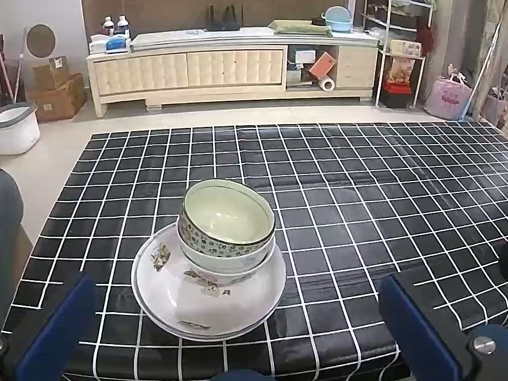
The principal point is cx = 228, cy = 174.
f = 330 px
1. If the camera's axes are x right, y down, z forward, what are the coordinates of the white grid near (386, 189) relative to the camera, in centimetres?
(28.2, 2.7, 58.0)
